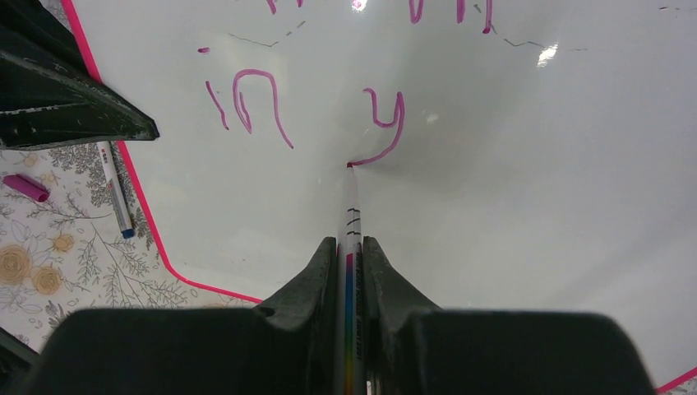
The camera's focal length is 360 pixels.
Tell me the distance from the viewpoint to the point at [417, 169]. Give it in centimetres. 19.1 centimetres from the camera.
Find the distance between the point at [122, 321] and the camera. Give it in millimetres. Close to 33 millimetres.
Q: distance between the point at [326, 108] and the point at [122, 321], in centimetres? Just about 15.8 centimetres.
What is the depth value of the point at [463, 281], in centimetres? Depth: 24.1 centimetres.
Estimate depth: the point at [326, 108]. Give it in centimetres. About 18.0 centimetres from the camera.
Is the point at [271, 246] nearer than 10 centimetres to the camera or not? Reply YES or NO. NO.
